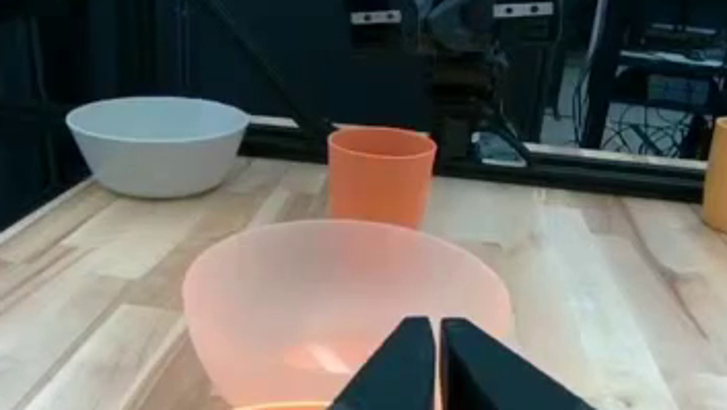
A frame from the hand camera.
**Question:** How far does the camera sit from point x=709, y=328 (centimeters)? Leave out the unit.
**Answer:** 47.0

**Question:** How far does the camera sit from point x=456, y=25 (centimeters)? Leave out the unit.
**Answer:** 52.8

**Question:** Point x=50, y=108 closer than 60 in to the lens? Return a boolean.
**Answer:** true

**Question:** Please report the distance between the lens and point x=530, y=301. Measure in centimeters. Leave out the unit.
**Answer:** 48.9

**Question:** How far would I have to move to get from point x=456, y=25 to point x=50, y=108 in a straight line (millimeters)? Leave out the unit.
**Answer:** 552

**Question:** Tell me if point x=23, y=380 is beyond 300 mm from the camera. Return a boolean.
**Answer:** true

